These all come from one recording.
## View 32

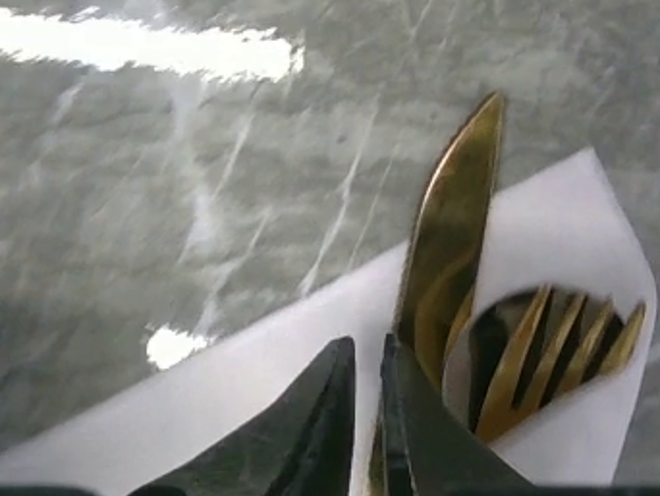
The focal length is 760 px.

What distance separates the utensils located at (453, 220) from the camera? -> approximately 153 mm
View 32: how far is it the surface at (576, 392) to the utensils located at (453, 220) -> approximately 44 mm
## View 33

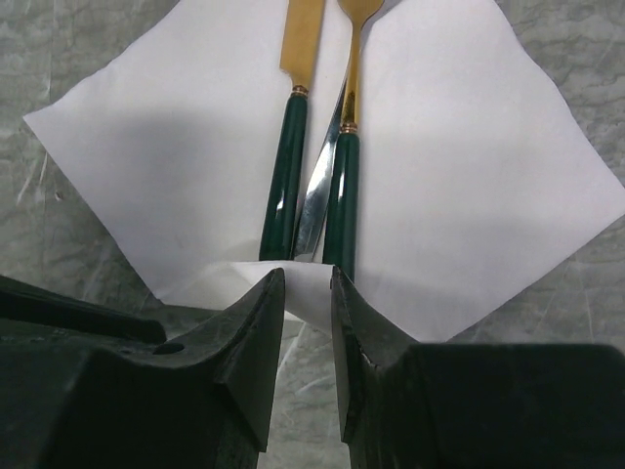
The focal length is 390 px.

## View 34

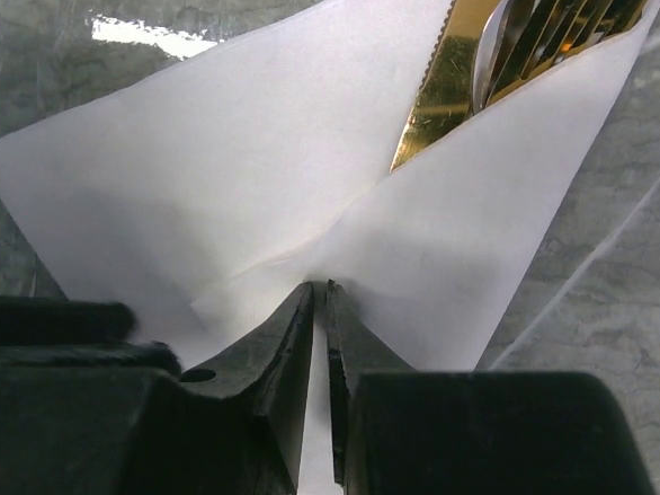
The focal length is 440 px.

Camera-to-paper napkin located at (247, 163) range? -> approximately 142 mm
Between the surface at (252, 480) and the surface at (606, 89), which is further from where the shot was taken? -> the surface at (606, 89)
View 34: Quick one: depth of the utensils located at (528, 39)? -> approximately 119 mm
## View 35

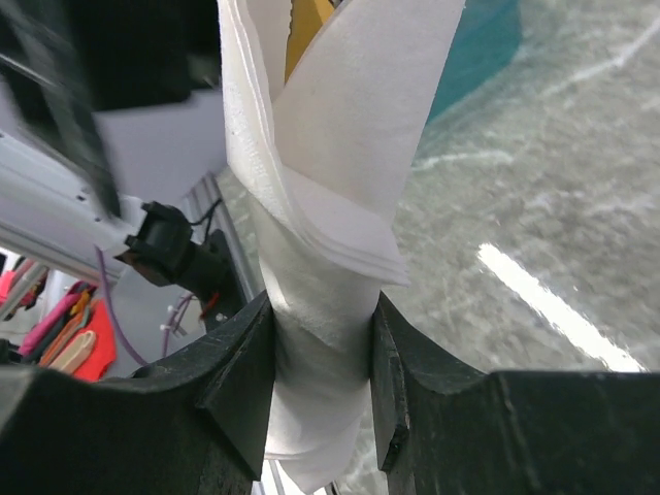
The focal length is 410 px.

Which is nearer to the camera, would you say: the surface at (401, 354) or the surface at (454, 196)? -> the surface at (401, 354)
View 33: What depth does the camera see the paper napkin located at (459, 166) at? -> approximately 176 mm
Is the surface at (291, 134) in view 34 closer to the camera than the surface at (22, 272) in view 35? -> yes
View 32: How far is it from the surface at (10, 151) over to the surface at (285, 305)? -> approximately 64 mm
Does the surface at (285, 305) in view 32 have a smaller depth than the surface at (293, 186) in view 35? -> no
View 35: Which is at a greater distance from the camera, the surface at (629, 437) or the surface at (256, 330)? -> the surface at (256, 330)
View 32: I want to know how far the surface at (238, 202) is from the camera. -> approximately 159 mm
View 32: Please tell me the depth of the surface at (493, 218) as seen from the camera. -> approximately 153 mm
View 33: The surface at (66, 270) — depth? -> approximately 194 mm
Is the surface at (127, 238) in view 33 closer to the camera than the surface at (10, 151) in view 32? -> no
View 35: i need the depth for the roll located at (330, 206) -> approximately 103 mm
